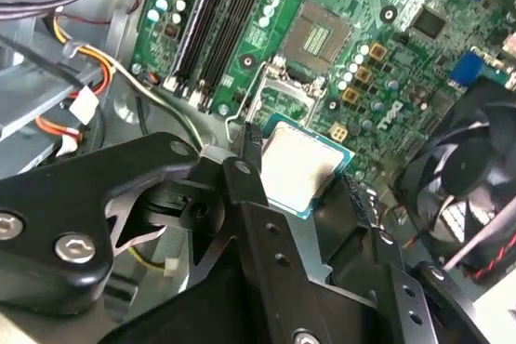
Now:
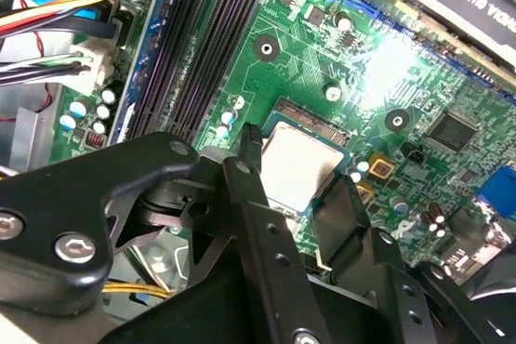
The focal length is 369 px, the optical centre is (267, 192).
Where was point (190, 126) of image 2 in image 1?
[240, 19]
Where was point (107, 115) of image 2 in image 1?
[184, 8]
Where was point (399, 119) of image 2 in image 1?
[390, 13]
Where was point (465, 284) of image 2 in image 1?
[439, 126]
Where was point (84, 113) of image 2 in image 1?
[165, 8]
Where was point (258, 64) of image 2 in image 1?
out of view
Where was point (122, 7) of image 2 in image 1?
out of view
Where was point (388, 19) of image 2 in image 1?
out of view
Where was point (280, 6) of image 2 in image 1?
out of view
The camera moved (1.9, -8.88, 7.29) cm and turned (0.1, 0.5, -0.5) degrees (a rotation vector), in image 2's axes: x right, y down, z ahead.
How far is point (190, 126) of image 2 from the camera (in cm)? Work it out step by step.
In image 1: (240, 19)
Lens distortion: small
Without the rotation = (240, 19) rotated by (-0.1, -0.5, 0.5) degrees = (238, 19)
Disparity in y = 19 - 126 = -107 px
Pixels from centre = 19 - 192 = -173 px
Depth = (focal length × move down - pixels from centre × move ahead) / disparity = (369 × (-8.88) - (-173) × 7.29) / (-107) = (-3276.72 - (-1261.17)) / (-107) = -2015.55 / (-107) = 18.8 cm
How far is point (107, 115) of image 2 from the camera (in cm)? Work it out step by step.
In image 1: (184, 8)
Lens distortion: small
Without the rotation = (184, 8) rotated by (-0.1, -0.5, 0.5) degrees = (182, 8)
Disparity in y = 8 - 115 = -107 px
Pixels from centre = 8 - 192 = -184 px
Depth = (focal length × move down - pixels from centre × move ahead) / disparity = (369 × (-8.88) - (-184) × 7.29) / (-107) = (-3276.72 - (-1341.36)) / (-107) = -1935.36 / (-107) = 18.1 cm
